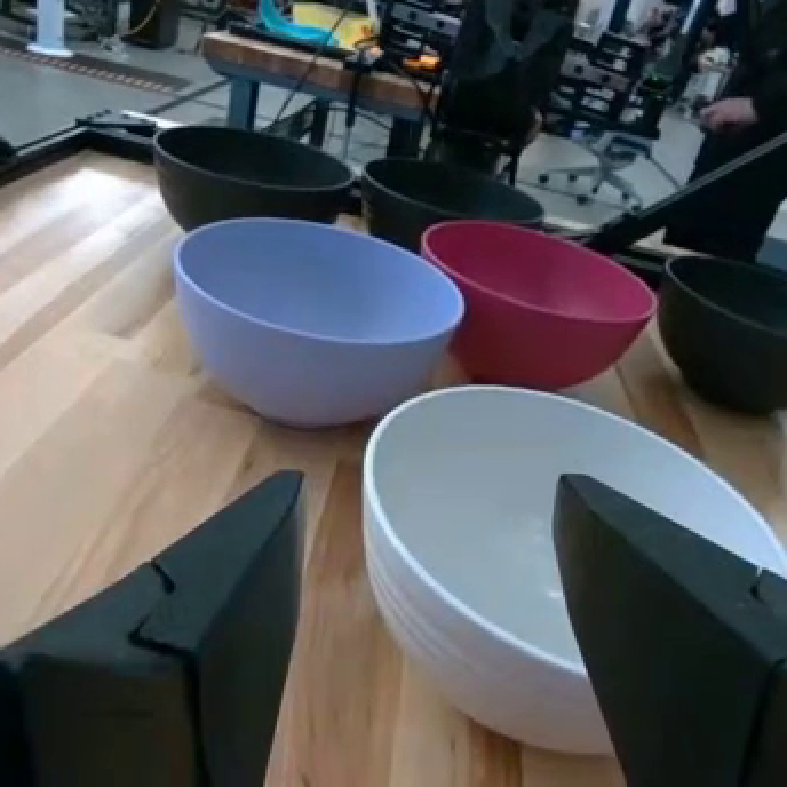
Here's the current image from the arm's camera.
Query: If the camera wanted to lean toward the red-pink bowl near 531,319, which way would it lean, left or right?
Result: right
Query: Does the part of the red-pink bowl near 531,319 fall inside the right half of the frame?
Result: yes
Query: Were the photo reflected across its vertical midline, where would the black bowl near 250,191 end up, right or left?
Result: right
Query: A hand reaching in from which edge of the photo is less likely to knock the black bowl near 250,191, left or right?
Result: right
